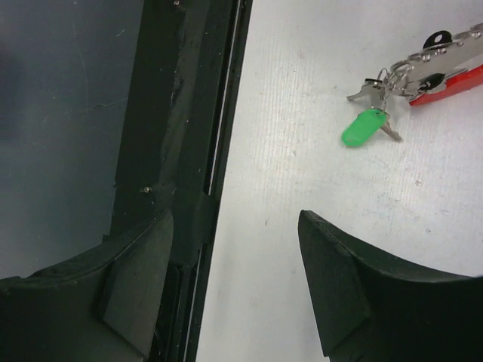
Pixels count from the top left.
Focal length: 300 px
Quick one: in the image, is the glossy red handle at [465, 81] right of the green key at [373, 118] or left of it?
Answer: Right.
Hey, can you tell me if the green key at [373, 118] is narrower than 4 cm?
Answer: Yep.
